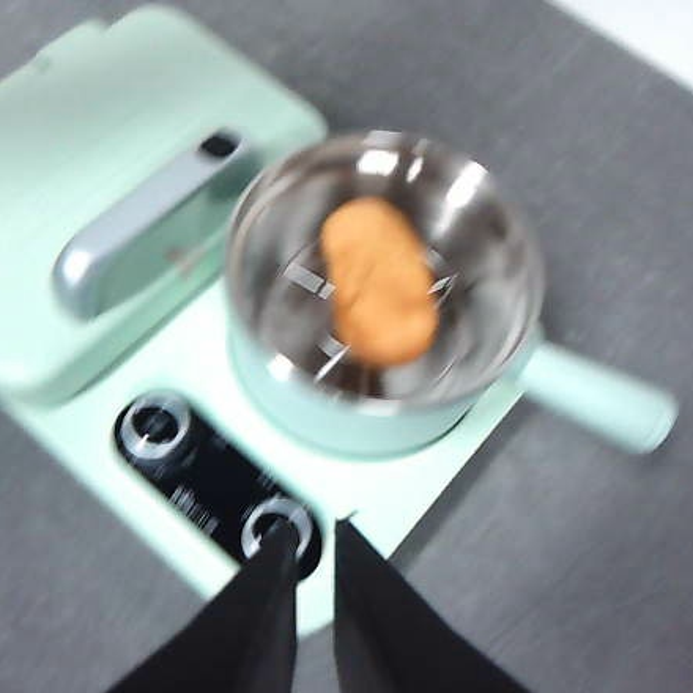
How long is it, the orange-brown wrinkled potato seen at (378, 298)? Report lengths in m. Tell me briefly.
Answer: Probably 0.091 meters.
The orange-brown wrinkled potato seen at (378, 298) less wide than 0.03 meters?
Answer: No
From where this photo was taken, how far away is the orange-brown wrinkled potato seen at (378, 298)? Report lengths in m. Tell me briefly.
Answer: 0.341 meters, roughly.
